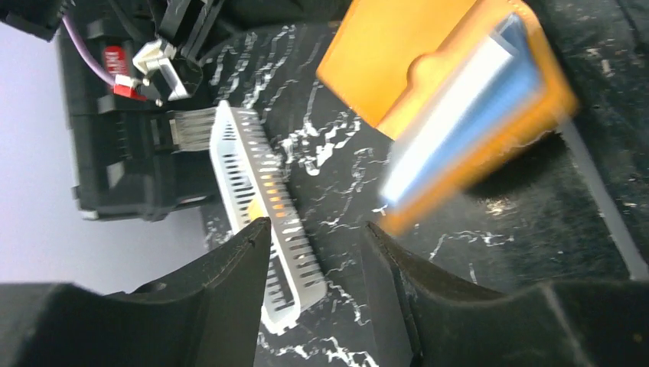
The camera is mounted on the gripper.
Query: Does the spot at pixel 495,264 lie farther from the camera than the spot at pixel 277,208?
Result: No
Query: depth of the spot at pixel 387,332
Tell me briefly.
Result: It's roughly 8.9 centimeters from the lens.
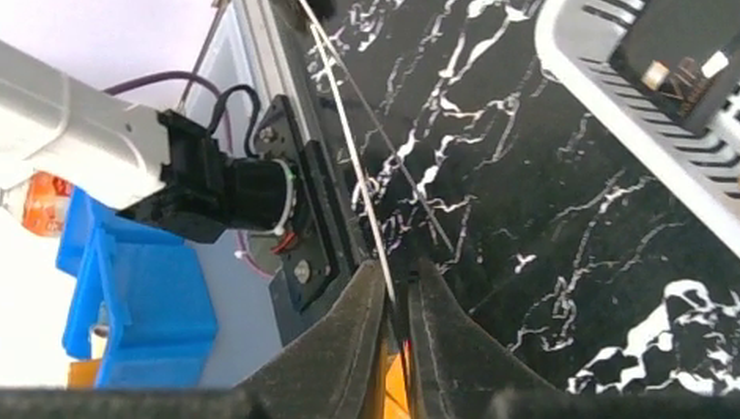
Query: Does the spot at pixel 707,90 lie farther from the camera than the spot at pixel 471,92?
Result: No
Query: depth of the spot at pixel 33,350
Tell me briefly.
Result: It's roughly 226.9 centimeters from the lens.
